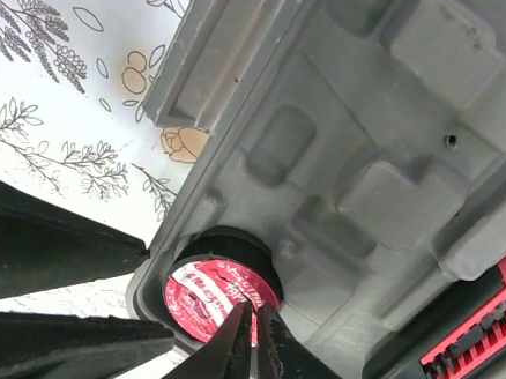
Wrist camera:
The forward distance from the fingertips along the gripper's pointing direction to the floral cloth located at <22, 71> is 7cm.
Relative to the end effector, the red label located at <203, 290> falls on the left.
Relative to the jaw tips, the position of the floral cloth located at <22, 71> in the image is higher.
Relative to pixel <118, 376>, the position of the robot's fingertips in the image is higher.
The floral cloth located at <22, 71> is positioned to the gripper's left.
